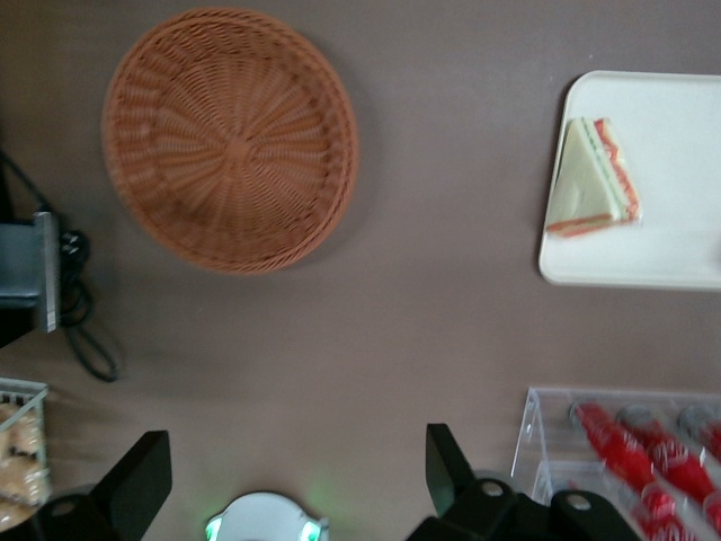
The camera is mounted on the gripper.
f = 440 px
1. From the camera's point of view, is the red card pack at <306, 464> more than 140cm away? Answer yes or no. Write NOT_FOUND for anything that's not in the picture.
NOT_FOUND
2. Locate any tray and estimate the distance from the camera (cm). Write NOT_FOUND for anything that's not in the picture.
<676, 242>, 58.2cm
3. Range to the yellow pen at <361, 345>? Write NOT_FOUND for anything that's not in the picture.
NOT_FOUND
4. Compute the depth of the basket at <231, 135> in camera coordinates. Write NOT_FOUND for anything that's not in the picture.
Looking through the camera, the basket at <231, 135> is about 53.4cm away.
